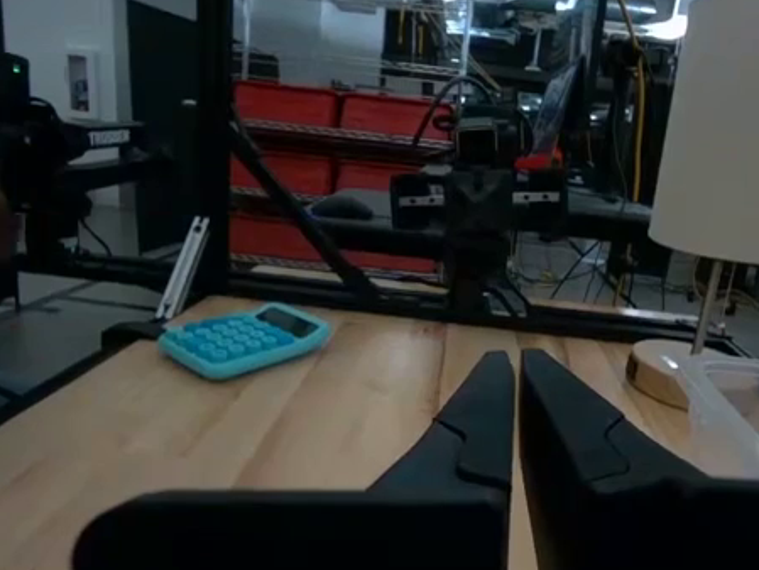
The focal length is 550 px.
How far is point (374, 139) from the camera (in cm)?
266.8
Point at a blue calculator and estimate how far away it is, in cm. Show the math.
Location: (227, 345)
Opposite edges: (174, 359), (324, 323)
Apparent size = sqrt((324 - 174)**2 + (359 - 323)**2) = 154 px
Real size ~ 15.8 cm
Depth = focal length * real size / apparent size = 550 * 15.8 / 154 = 56.4 cm
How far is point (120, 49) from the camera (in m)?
3.56
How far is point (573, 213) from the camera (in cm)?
106.3
